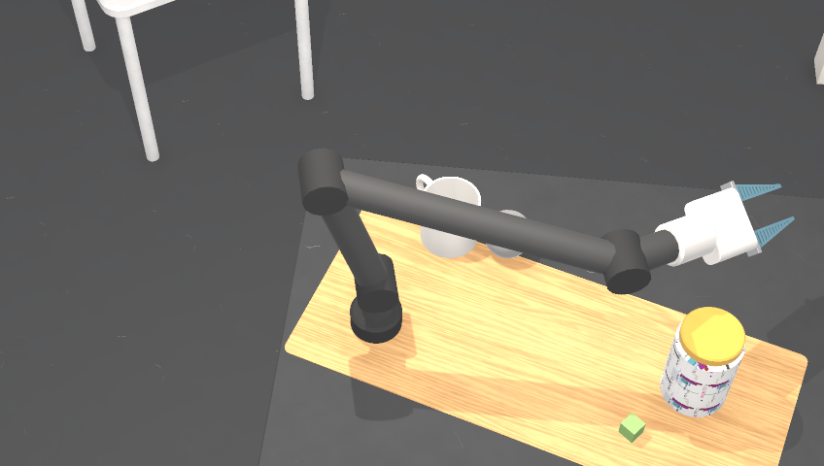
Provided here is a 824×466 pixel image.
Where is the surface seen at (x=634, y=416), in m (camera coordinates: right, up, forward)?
(0.280, -0.232, 1.687)

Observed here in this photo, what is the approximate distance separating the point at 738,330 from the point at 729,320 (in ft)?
0.05

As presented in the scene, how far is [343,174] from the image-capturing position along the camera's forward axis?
1.52 m

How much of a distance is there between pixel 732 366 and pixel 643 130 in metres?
1.44

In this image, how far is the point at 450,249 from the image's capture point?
72.53 inches

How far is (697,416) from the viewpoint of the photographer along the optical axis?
1.70m

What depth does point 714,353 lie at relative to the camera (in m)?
1.61

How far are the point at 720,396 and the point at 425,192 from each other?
0.47m

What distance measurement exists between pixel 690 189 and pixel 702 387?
38.8 centimetres

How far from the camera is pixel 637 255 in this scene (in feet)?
5.06

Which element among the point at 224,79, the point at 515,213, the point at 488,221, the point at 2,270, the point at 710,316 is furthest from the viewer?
the point at 224,79

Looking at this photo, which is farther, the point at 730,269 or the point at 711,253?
the point at 730,269

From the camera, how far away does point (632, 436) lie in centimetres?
167.9

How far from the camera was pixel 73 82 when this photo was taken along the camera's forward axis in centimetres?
306.3

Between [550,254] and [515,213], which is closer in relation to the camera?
[550,254]

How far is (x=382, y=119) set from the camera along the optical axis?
3.01m

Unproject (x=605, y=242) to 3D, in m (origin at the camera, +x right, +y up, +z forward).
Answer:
(0.225, -0.011, 1.553)
